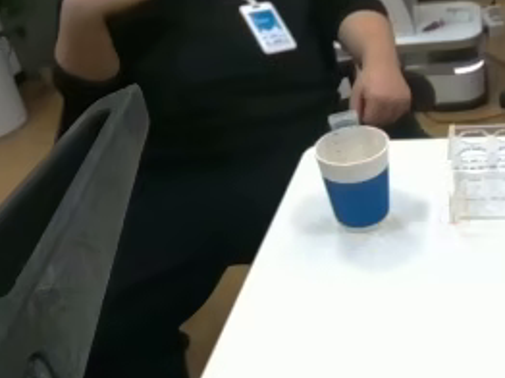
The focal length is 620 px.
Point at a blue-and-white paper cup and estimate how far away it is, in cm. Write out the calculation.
Location: (353, 149)
Endpoints: (352, 128), (352, 228)
Apparent span = 228 - 128 = 100 px
Actual span ≈ 10.4 cm
Depth = focal length × actual span / apparent span = 620 × 10.4 / 100 = 64.5 cm
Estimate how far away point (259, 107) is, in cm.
106.5
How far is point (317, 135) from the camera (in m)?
1.091
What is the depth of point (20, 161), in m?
2.575
